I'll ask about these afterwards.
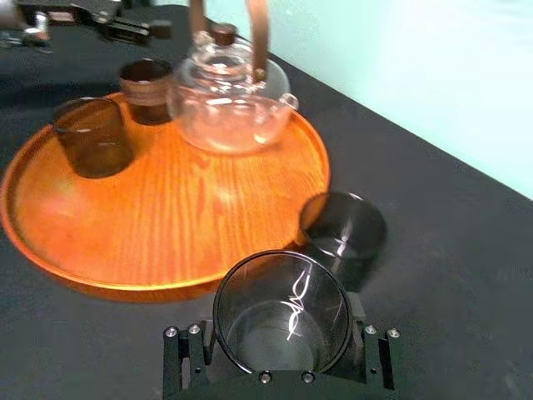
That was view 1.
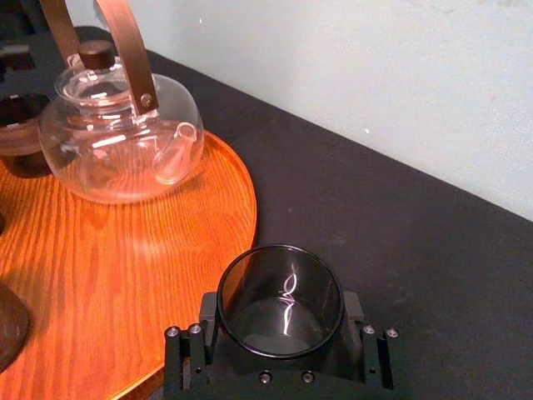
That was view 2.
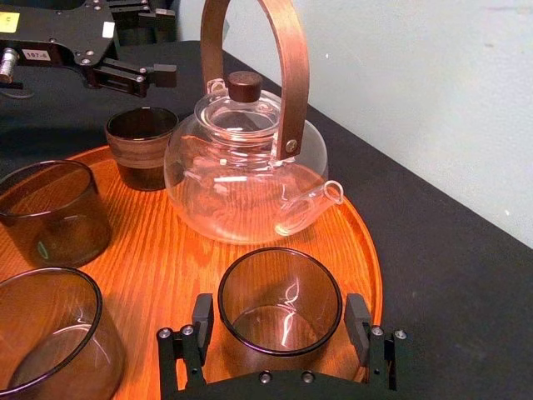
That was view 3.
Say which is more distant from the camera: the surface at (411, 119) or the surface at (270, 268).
The surface at (411, 119) is further away.
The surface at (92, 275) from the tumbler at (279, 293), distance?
Roughly 145 mm in a straight line.
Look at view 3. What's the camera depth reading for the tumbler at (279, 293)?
Approximately 211 mm.
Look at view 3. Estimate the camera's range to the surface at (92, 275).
The depth is 247 mm.
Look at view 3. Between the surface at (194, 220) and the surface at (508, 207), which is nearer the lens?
The surface at (194, 220).
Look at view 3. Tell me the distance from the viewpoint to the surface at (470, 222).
317 mm from the camera.
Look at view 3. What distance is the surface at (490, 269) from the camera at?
Somewhere near 272 mm.
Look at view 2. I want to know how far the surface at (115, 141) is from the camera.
I'd estimate 257 mm.
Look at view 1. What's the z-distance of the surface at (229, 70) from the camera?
Depth: 329 mm.
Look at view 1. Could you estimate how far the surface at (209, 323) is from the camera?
Looks like 162 mm.
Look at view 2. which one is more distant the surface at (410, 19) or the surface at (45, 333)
I'd go with the surface at (410, 19).
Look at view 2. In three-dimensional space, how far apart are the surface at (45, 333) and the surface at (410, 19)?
Roughly 363 mm.
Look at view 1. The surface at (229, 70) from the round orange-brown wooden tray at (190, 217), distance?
Close to 152 mm.
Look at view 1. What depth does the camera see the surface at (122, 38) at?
Close to 357 mm.
